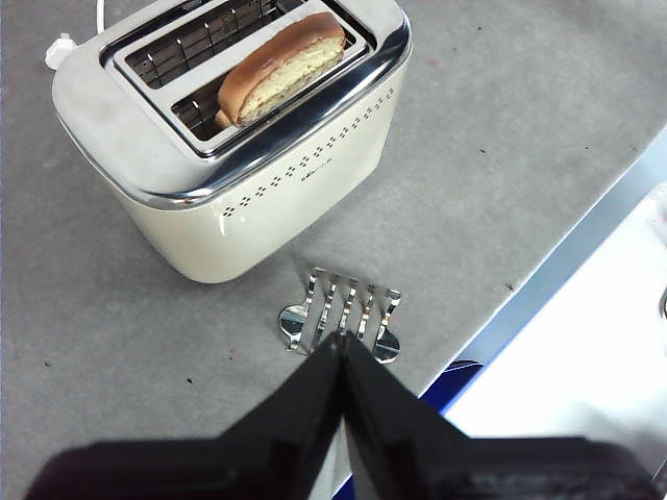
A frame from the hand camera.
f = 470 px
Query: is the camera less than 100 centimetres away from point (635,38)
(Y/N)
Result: Y
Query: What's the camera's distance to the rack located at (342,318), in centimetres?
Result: 45.4 centimetres
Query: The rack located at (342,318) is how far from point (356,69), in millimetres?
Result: 227 millimetres
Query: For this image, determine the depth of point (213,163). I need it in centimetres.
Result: 29.7 centimetres
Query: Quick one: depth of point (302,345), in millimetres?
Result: 441 millimetres
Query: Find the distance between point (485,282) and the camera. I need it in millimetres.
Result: 481 millimetres
